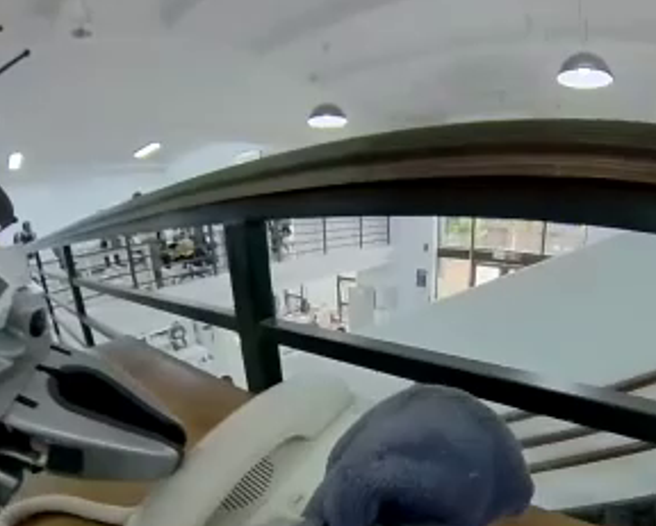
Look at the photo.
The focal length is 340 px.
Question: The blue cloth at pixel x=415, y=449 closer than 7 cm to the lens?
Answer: No.

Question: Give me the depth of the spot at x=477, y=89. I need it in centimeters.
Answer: About 647.2 cm.

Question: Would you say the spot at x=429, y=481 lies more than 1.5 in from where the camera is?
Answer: Yes.

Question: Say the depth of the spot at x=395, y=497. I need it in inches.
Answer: About 3.3 in.

